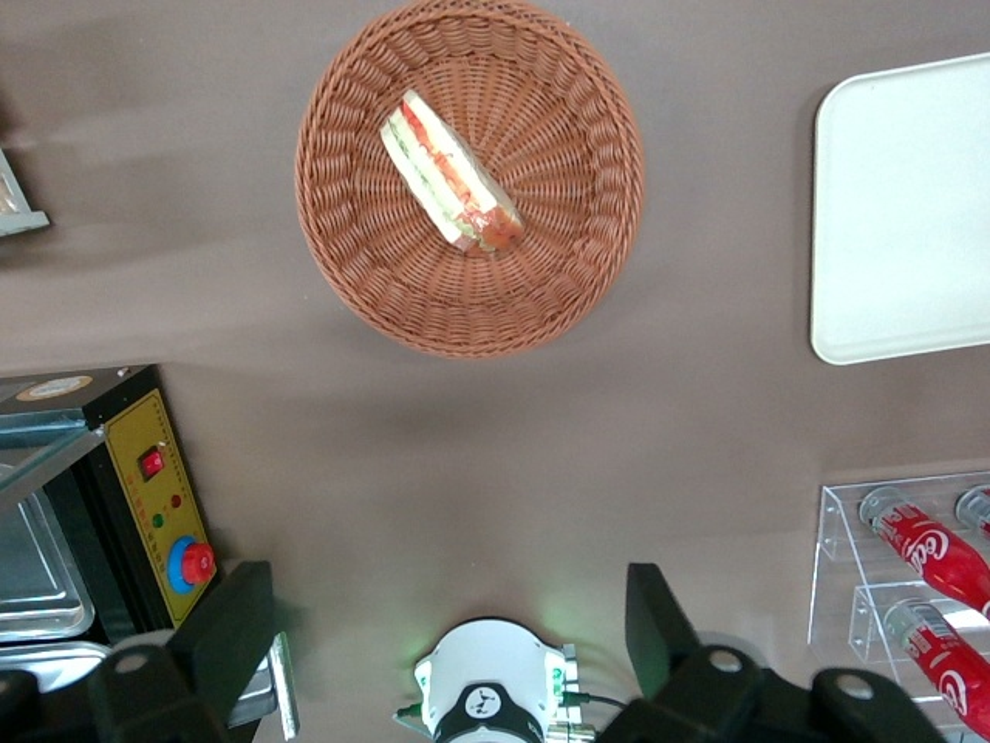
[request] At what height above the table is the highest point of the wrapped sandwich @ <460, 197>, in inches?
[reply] 5.1
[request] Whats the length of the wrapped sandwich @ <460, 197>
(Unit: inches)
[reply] 5.7
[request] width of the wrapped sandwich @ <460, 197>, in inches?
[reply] 2.1
